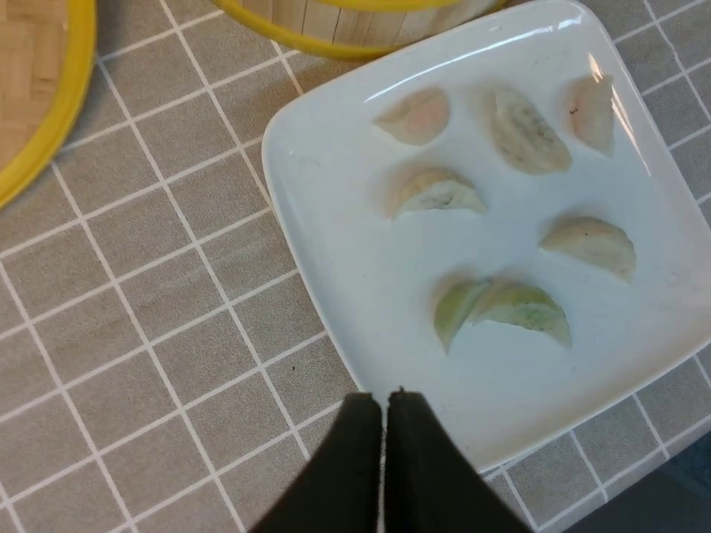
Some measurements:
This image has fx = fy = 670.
* **distance camera to point column 435, row 37:** 40.0 cm
* **dist point column 348, row 247 to point column 296, row 346:** 6.4 cm
* **point column 65, row 266 depth:** 36.8 cm
* **point column 706, row 441 observed depth:** 42.3 cm
* **true distance point column 309, row 128 to point column 435, row 37:** 9.5 cm
* **point column 296, row 346 camera range:** 38.0 cm
